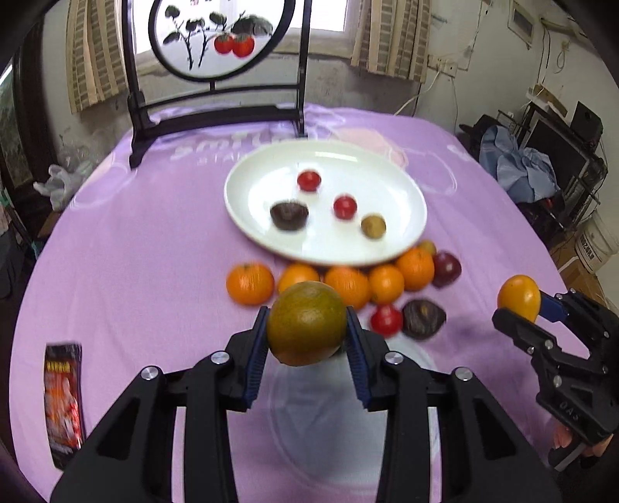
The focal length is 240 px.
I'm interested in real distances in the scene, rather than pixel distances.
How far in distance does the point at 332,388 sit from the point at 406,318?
8.9 centimetres

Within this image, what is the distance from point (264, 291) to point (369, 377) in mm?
145

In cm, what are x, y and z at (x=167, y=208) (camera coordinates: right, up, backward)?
(-19.0, 6.3, -28.3)

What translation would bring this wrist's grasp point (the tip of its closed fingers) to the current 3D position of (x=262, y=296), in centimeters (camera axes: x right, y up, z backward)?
(-3.8, -0.2, -7.2)

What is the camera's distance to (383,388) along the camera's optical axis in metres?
0.07

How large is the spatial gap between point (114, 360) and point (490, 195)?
636 millimetres

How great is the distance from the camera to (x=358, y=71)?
82.4 cm

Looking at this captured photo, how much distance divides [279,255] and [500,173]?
1.05 meters

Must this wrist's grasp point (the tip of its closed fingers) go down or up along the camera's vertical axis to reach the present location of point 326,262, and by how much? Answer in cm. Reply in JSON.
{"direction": "up", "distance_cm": 2.8}

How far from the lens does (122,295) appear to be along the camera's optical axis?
201mm

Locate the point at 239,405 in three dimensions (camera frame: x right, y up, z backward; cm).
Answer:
(-2.1, -4.8, -6.2)

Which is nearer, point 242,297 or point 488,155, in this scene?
point 242,297

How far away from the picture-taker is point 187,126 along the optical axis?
39.5 cm

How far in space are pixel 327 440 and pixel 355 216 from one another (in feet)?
0.81

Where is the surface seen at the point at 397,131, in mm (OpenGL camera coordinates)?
(216, 289, -473)

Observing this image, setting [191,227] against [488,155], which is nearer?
[191,227]

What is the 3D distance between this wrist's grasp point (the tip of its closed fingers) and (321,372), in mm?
82

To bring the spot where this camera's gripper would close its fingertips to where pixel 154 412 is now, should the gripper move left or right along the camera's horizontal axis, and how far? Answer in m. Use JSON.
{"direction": "left", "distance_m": 0.044}

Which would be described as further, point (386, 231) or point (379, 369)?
point (386, 231)

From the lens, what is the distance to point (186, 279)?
0.22 metres

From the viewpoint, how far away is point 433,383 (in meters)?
0.07

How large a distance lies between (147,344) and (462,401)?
23.6 centimetres

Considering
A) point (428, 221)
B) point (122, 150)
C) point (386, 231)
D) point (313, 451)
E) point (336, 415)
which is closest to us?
point (313, 451)

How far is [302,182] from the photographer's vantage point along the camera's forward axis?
11.84 inches

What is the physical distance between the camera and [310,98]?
928 millimetres

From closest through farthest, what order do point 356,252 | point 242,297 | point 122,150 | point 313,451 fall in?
point 313,451 < point 242,297 < point 356,252 < point 122,150

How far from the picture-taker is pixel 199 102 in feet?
2.77
